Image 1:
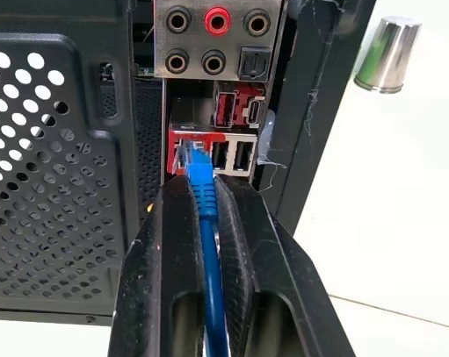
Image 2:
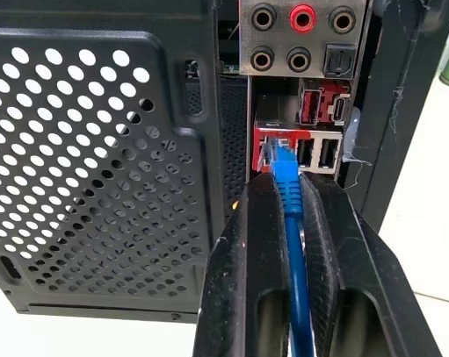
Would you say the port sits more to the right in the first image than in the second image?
No.

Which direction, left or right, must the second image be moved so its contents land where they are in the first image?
Left.

